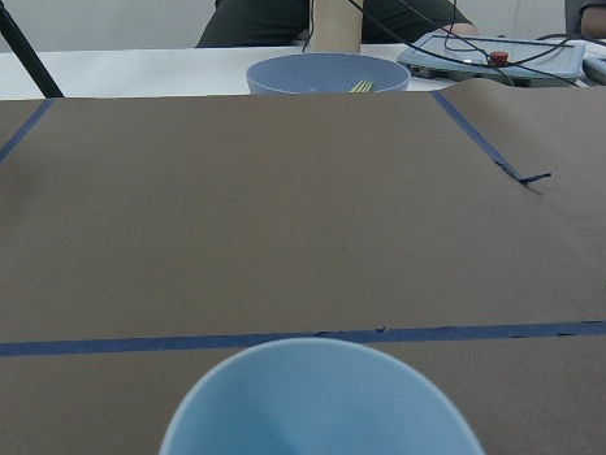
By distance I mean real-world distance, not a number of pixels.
Calculate the distance from the point at (347, 12) to the point at (215, 121). A rough figure will do.
707 millimeters
is the point at (215, 121) closer than 1000 millimeters to the camera
Write 1 for yes and 0 for no.
1
Has the point at (302, 247) got more than 640 millimeters of space between it and the camera? Write 1 for yes and 0 for no.
0
distance from camera to the point at (120, 295)? A rough figure will do.
324 millimeters
Distance of the point at (233, 9) relative to the point at (120, 295)? A rough figure will do.
1189 millimeters
